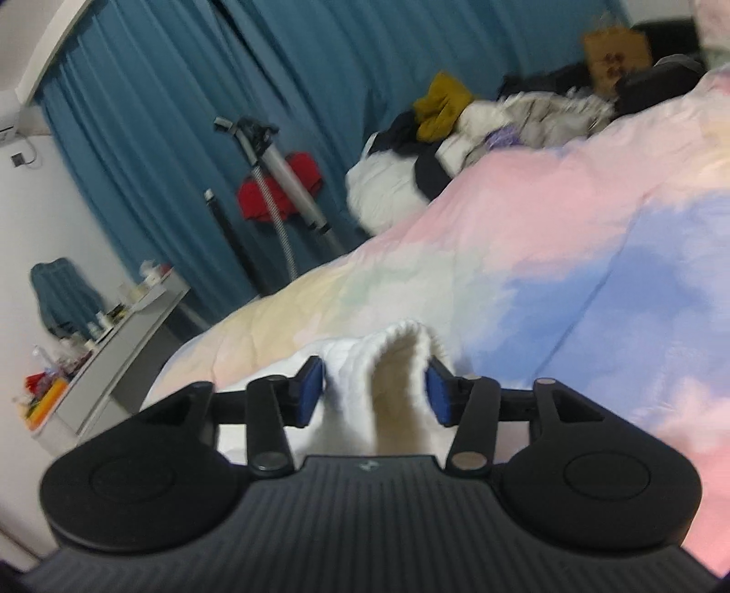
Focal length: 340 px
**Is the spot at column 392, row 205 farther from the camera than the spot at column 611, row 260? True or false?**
True

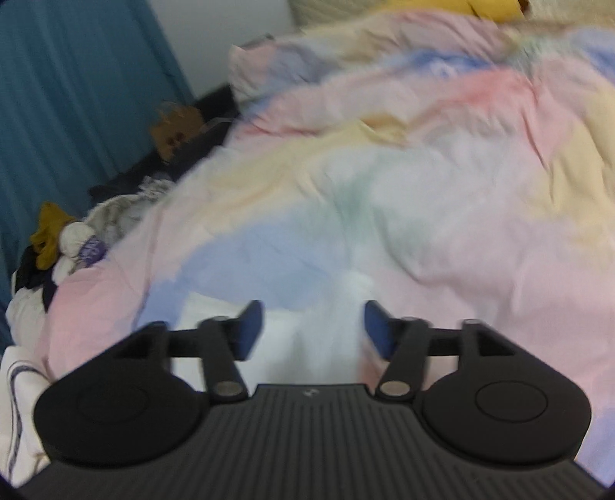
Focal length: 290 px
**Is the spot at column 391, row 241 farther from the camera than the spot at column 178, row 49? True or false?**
False

